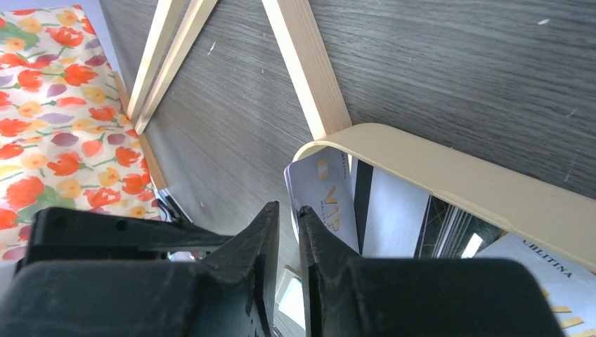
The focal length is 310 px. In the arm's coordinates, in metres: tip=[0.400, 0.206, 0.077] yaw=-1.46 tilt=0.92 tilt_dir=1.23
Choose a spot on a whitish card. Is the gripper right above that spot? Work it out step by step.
Whitish card: at (325, 200)
Spot straight below the gripper: (325, 190)
Offset right in the image ~ 0.003 m
Offset up in the image ~ -0.004 m
Image right, in the arm's axes = (cos(yaw), sin(yaw)) = (cos(-1.46), sin(-1.46)) = (0.111, -0.994)
Image up, in the arm's axes = (-sin(yaw), cos(yaw)) = (0.994, 0.111)
Move = offset right * image right + offset up * image up = 0.003 * (0.111, -0.994) + (-0.004) * (0.994, 0.111) = (-0.004, -0.003) m
New position = tip + move = (0.400, 0.206) + (-0.004, -0.003) = (0.396, 0.203) m
Length of the move = sqrt((-0.004)**2 + (-0.003)**2) = 0.005 m
Lined up (within 0.02 m)? 0.005 < 0.02, so yes
